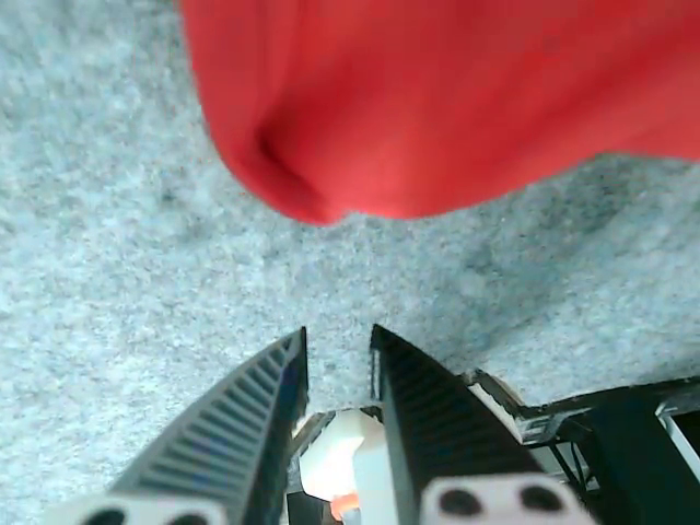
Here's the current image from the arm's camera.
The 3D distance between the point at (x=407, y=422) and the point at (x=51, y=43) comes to 10.1 cm.
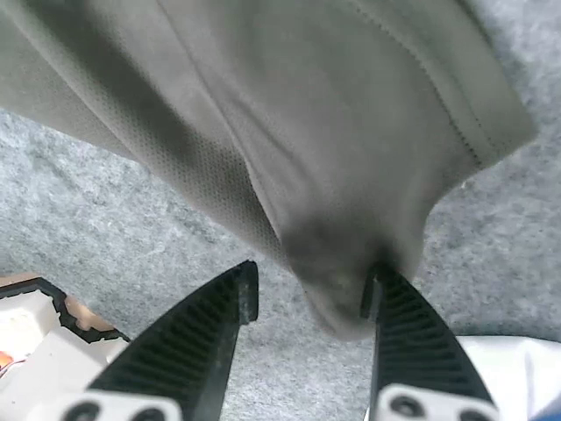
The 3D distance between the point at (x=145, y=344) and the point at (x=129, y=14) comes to 9.9 cm.
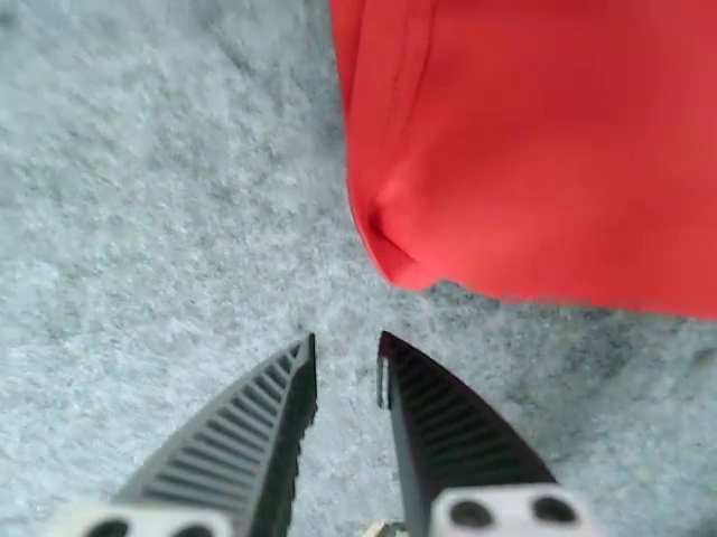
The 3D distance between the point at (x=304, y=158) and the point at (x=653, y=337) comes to 15.8 cm.
